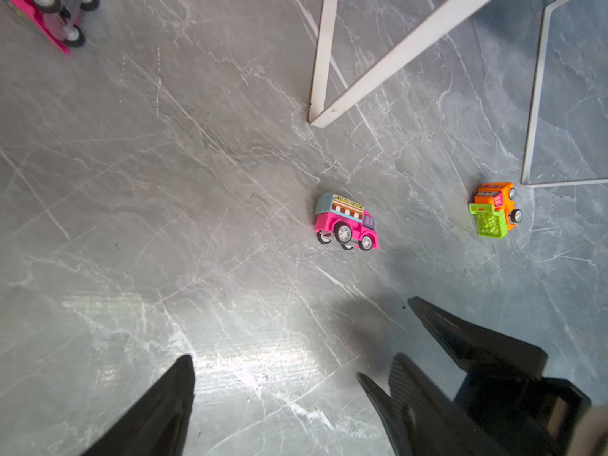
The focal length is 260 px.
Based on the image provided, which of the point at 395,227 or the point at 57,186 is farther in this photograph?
the point at 395,227

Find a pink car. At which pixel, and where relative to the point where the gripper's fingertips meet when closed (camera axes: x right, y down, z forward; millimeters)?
(345, 223), offset (35, -52, 95)

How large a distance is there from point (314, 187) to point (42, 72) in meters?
0.178

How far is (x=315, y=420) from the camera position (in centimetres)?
22.1

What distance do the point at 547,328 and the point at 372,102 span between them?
1.216 ft

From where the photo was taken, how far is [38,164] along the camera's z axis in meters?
0.139

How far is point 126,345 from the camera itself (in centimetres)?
16.1

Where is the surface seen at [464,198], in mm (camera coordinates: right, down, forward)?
(171, -30, 279)

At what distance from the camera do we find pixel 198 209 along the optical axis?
0.174 m

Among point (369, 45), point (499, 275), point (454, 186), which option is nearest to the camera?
point (369, 45)

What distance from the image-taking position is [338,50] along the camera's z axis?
21.0 centimetres

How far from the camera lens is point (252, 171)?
0.187 m

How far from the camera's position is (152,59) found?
0.158 metres

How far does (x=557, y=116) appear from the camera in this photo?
339 millimetres

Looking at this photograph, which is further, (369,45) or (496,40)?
(496,40)

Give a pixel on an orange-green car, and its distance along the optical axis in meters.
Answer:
(494,209), 0.263 meters

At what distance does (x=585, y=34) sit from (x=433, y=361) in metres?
0.455

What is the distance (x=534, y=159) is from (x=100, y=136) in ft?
1.450

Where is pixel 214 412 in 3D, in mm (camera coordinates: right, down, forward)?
(-65, 126, 186)
